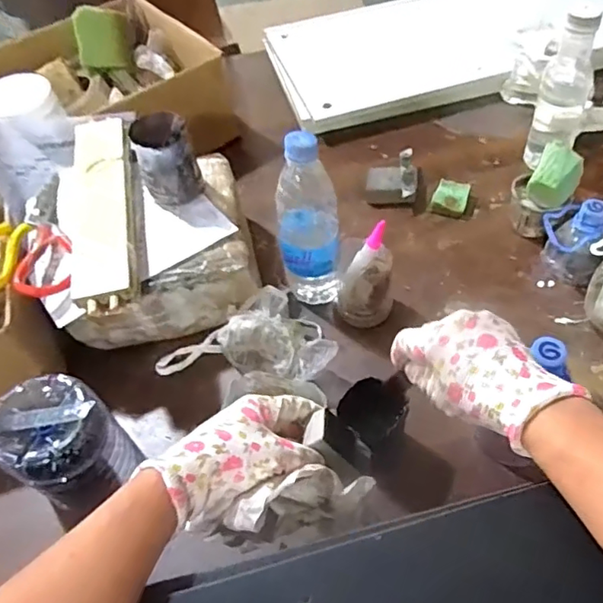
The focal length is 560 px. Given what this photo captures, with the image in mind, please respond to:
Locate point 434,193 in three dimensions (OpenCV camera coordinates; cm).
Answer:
(18.7, -14.3, 78.0)

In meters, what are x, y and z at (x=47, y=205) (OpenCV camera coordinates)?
(-0.283, -0.102, 0.706)

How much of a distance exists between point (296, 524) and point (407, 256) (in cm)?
43.2

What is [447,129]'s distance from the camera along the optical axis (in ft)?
2.88

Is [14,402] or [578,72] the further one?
[578,72]

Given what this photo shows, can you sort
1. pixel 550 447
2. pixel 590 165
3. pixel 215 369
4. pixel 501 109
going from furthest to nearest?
pixel 501 109, pixel 590 165, pixel 215 369, pixel 550 447

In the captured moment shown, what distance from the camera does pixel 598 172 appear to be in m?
0.80

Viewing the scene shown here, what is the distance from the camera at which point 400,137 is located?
88.4 centimetres

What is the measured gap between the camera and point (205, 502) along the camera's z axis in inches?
14.67

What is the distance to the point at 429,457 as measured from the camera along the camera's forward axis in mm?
537

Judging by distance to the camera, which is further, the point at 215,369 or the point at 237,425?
the point at 215,369

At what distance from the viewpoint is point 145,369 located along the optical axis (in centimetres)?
67.0

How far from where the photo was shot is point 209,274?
63.2 cm

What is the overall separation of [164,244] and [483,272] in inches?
15.06

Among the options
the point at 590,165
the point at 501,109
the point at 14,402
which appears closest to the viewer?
the point at 14,402

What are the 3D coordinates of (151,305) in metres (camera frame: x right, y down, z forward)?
(-0.157, 0.010, 0.639)

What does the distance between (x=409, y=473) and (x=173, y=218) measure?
0.39 metres

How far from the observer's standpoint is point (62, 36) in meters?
0.92

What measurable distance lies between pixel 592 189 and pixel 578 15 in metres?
0.23

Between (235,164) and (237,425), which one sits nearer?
(237,425)

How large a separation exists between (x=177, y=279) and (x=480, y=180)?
0.45 meters

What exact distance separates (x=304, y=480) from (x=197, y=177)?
1.368 feet

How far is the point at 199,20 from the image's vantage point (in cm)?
162.6
